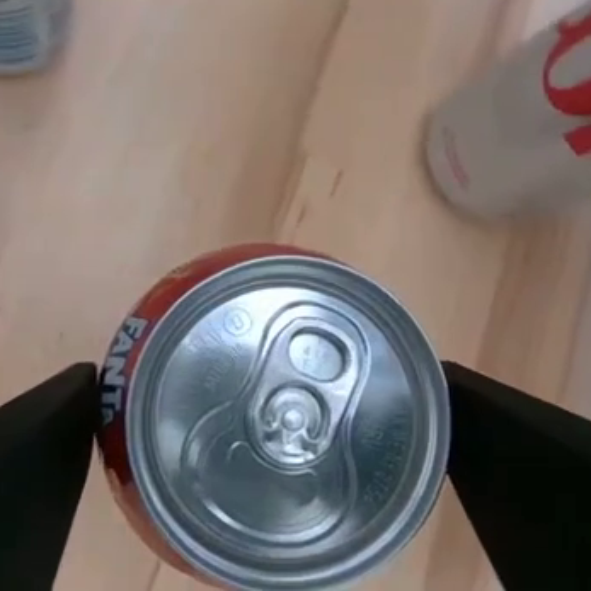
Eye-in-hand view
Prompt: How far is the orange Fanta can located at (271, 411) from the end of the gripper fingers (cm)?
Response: 2.2 cm

